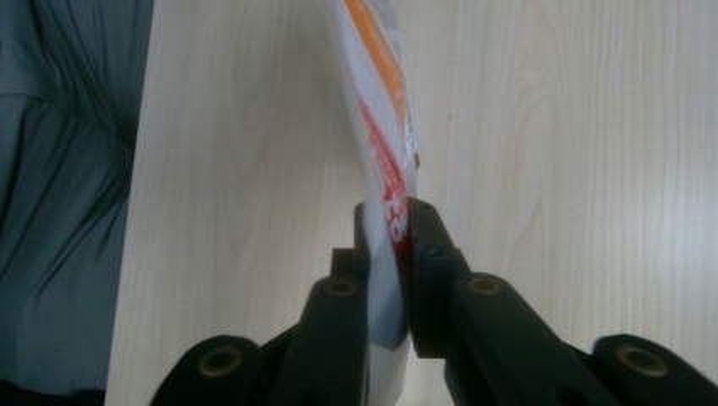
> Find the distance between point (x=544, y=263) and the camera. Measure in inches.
I'd estimate 10.3 in.
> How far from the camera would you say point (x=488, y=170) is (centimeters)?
25.5 cm from the camera.
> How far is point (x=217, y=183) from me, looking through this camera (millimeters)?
Looks like 225 mm.
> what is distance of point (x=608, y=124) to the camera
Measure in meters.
Around 0.271 m.
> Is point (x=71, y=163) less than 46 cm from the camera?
Yes.
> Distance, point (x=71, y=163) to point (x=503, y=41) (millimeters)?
My estimate is 335 mm.
